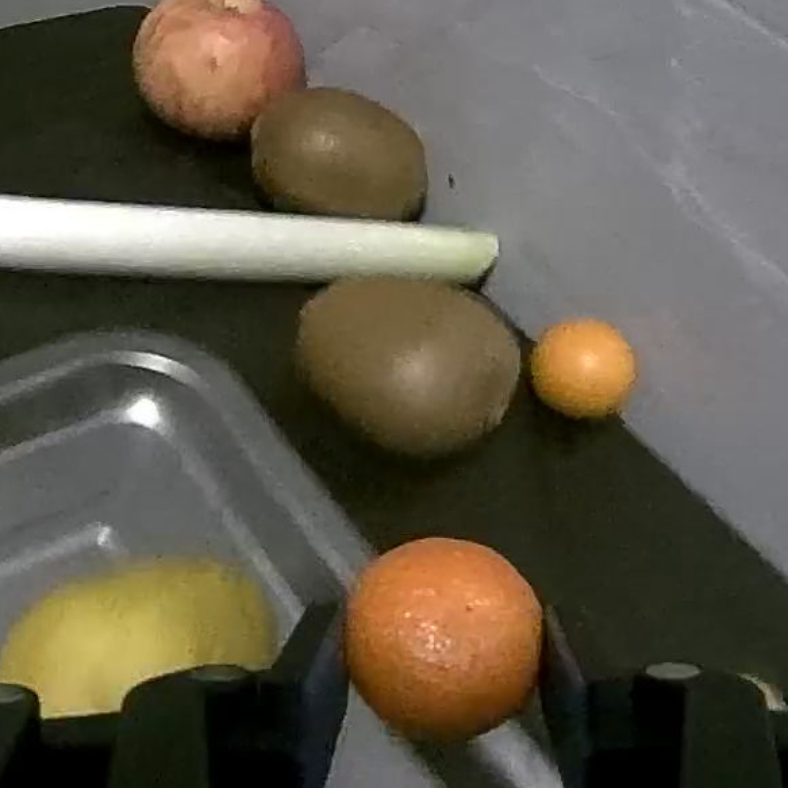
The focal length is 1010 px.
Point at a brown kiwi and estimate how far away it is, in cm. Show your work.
Pixel: (415, 362)
Edges: (296, 355), (518, 379)
Span in the image = √((518 − 296)² + (379 − 355)²) = 223 px
True span ≈ 6.5 cm
Depth = focal length × true span / span in the image = 1010 × 6.5 / 223 = 29.4 cm
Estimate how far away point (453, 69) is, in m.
0.342
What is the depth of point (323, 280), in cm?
33.5
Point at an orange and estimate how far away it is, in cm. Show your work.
Pixel: (437, 619)
Edges: (442, 538), (442, 741)
Span in the image = 741 − 538 = 203 px
True span ≈ 3.0 cm
Depth = focal length × true span / span in the image = 1010 × 3.0 / 203 = 14.9 cm
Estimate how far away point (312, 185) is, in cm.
33.3
